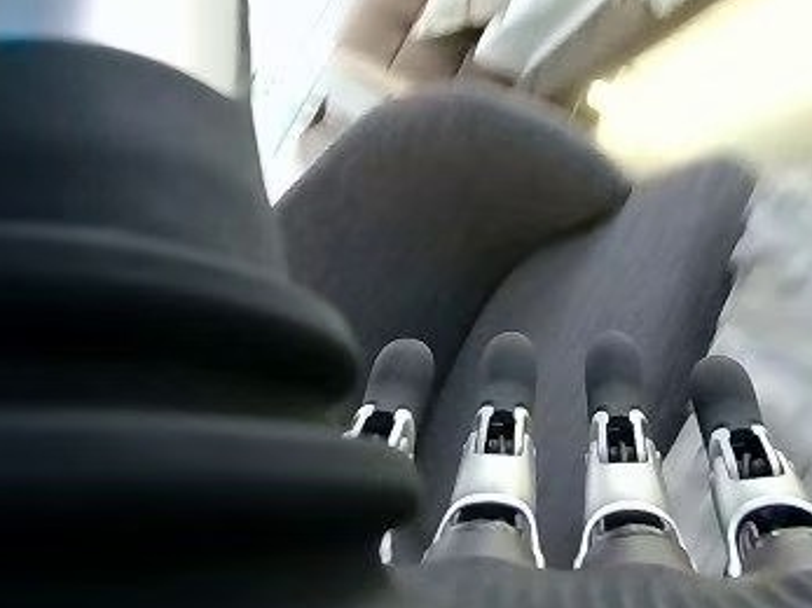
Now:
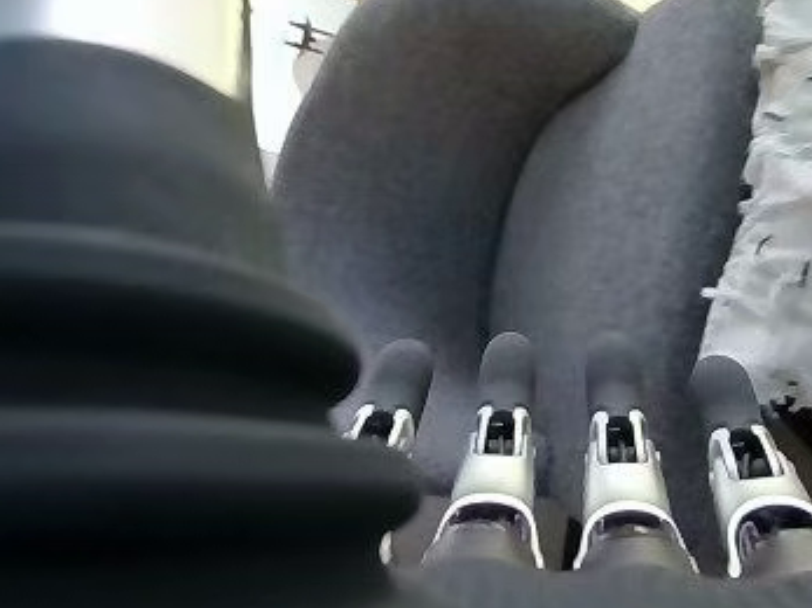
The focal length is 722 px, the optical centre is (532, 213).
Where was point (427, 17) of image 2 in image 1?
[437, 133]
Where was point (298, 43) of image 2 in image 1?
[310, 116]
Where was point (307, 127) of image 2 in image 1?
[297, 204]
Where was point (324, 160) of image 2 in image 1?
[303, 242]
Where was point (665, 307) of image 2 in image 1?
hidden
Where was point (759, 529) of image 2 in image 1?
on the gripper
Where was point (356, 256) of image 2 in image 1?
hidden
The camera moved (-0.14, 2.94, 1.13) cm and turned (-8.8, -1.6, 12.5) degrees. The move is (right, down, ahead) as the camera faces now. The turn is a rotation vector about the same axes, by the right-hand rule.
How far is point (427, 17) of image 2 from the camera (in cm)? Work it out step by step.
In image 1: (437, 133)
Lens distortion: small
Without the rotation = (437, 133) rotated by (8.8, 1.6, -12.5) degrees = (427, 40)
Shift in y = 40 - 17 = 23 px
Pixels from centre = 40 - 213 = -173 px
Depth = (focal length · move down - pixels from centre · move ahead) / shift = (722 · 2.94 - (-173) · 1.13) / 23 = (2122.68 - (-195.49)) / 23 = 2318.17 / 23 = 100.8 cm
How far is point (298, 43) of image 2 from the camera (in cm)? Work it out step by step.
In image 1: (310, 116)
Lens distortion: small
Without the rotation = (310, 116) rotated by (8.8, 1.6, -12.5) degrees = (298, 52)
Shift in y = 52 - 43 = 9 px, too small to triangulate
Estimated depth ≈ 240.0 cm
